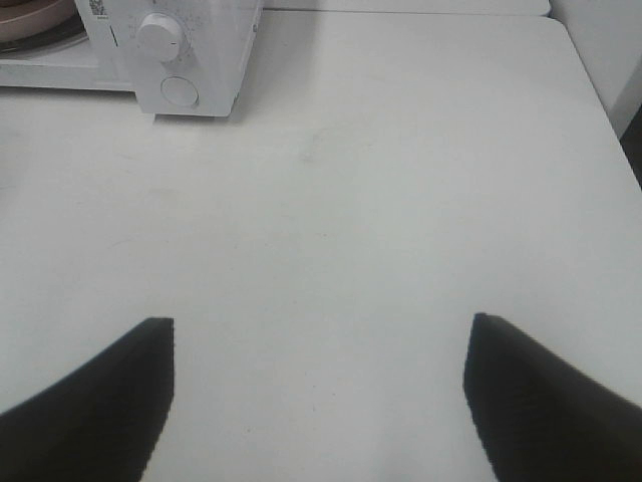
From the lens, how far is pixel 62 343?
37.8 centimetres

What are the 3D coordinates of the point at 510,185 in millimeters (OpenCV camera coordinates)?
(180, -34, 479)

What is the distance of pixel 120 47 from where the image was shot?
18.36 inches

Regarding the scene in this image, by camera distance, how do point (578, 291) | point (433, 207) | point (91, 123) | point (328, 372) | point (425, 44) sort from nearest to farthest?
point (328, 372) < point (578, 291) < point (433, 207) < point (91, 123) < point (425, 44)

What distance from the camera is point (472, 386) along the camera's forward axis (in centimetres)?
11.8

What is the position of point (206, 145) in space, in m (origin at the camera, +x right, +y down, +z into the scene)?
(-0.118, -0.079, 0.518)

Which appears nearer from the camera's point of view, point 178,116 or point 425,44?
point 178,116

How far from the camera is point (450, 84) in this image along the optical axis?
0.580 meters

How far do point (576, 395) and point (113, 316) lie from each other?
1.224 feet

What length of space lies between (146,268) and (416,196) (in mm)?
249

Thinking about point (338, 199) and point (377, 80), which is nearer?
point (338, 199)

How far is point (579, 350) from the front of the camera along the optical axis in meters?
0.372

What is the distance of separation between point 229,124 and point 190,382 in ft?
0.928

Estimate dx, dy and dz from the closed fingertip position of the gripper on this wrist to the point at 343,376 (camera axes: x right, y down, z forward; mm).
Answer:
(16, 80, 239)

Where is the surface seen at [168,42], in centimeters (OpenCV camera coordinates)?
(-13.3, -15.6, 44.0)

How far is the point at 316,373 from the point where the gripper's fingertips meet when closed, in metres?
0.254

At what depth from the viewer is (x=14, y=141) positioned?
1.716ft

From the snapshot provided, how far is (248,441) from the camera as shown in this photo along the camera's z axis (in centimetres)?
33.3

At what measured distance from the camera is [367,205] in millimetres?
463

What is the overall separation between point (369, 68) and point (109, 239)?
35.3 cm

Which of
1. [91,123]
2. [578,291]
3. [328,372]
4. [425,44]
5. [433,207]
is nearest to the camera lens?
[328,372]

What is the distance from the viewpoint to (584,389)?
8.5cm

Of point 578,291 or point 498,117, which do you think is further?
point 498,117

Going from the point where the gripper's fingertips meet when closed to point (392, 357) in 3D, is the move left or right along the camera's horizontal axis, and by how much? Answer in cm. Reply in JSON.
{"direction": "right", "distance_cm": 5.3}

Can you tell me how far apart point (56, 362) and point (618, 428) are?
38.6cm

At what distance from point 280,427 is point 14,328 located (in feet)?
0.720

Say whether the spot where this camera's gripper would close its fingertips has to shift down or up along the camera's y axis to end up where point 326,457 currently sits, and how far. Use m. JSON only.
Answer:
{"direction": "down", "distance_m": 0.121}
